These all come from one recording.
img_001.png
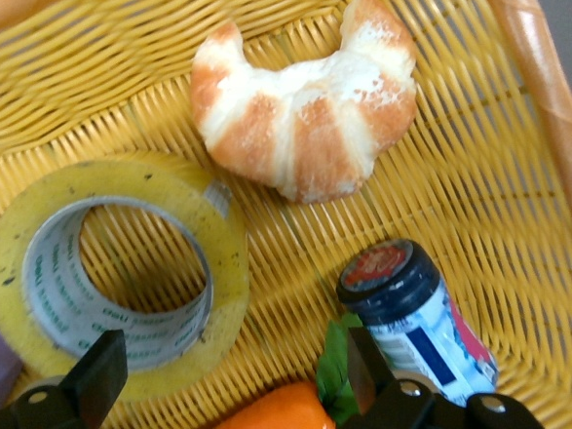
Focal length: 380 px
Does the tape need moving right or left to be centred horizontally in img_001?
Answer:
right
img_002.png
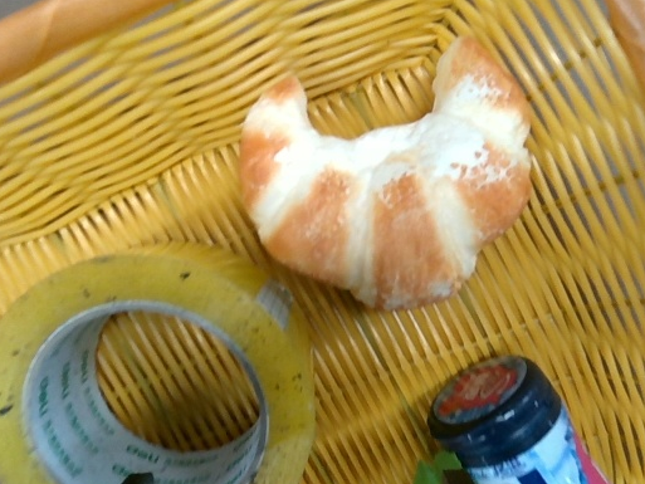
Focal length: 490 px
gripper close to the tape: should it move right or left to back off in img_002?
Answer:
right
